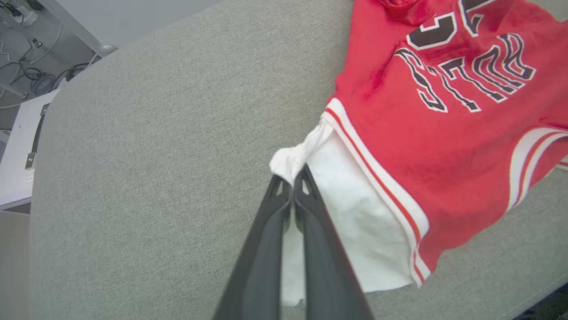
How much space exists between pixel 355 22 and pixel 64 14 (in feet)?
1.985

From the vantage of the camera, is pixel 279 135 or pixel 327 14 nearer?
pixel 279 135

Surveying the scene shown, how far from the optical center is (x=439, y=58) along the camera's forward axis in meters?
0.211

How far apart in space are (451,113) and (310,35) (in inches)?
6.98

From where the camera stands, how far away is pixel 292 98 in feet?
0.772

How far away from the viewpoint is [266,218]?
0.074 metres

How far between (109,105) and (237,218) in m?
0.238

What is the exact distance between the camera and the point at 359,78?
0.195 meters

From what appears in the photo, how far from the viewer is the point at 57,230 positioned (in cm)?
22.6

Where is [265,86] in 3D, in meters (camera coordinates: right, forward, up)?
(-0.022, 0.246, 0.076)

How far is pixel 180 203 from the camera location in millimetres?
211

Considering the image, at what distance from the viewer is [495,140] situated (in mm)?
172

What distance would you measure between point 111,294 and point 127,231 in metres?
0.056

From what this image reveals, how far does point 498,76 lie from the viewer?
0.201 metres

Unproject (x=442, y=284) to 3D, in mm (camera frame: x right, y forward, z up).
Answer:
(128, 171, -106)

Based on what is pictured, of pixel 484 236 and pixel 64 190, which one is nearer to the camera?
pixel 484 236

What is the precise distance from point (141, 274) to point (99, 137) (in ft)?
0.581

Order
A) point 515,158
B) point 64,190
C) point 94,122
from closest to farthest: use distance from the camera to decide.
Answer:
point 515,158, point 64,190, point 94,122

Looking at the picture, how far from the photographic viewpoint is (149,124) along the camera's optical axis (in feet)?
0.827

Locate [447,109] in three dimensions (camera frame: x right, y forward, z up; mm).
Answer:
(139, 182, 38)

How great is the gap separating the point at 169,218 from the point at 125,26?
540 millimetres

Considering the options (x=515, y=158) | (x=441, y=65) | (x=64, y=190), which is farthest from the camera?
(x=64, y=190)

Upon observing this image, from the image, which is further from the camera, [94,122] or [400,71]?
[94,122]
